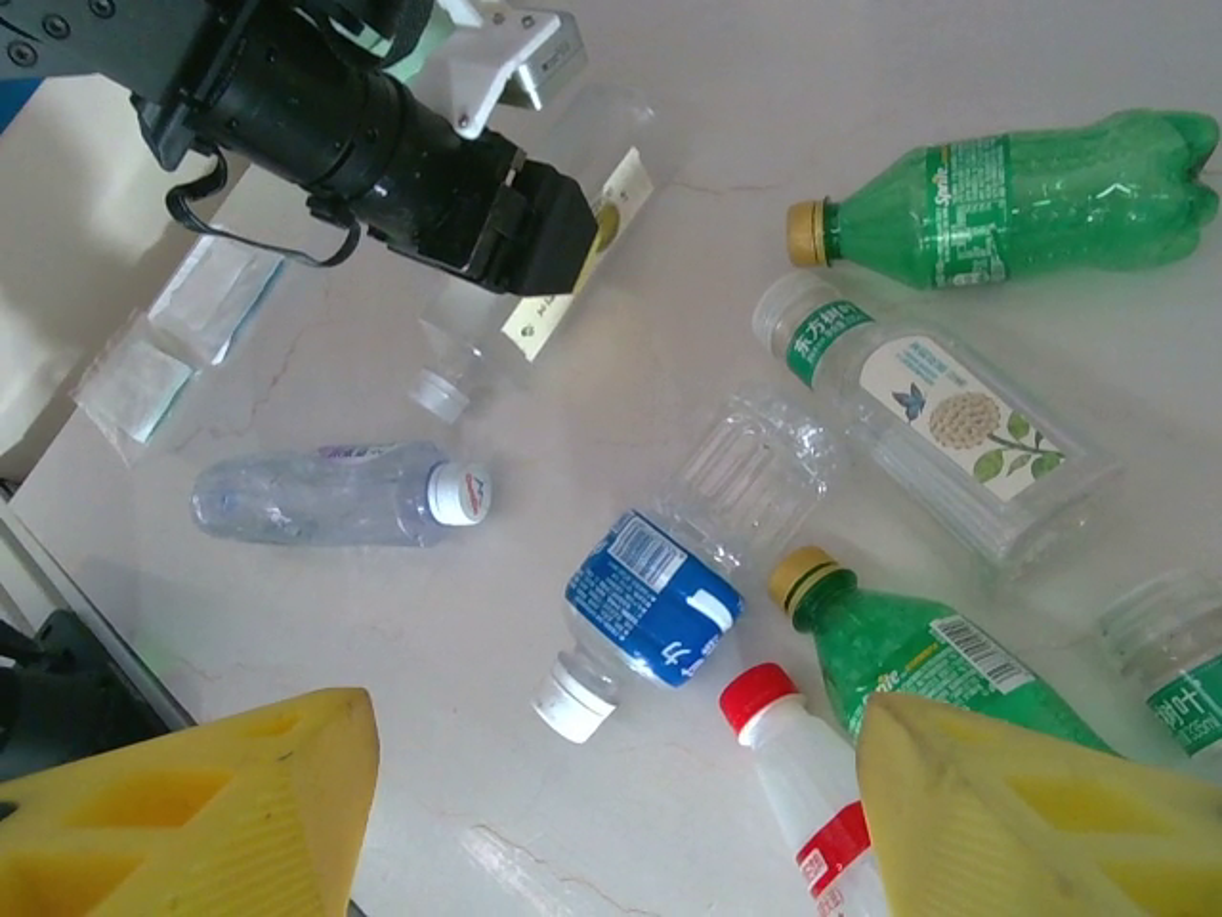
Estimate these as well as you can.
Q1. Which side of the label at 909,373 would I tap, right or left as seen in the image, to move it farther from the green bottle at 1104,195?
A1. right

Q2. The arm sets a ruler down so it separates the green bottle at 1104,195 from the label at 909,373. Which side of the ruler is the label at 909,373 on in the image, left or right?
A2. left

